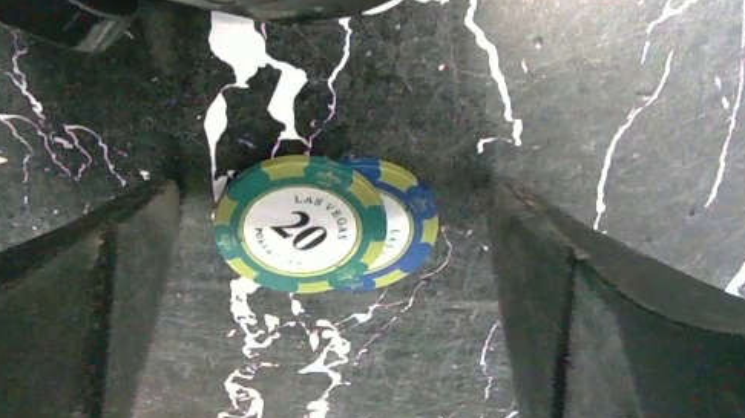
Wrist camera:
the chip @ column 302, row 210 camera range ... 5.9 in
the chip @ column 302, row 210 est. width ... 1.5 in
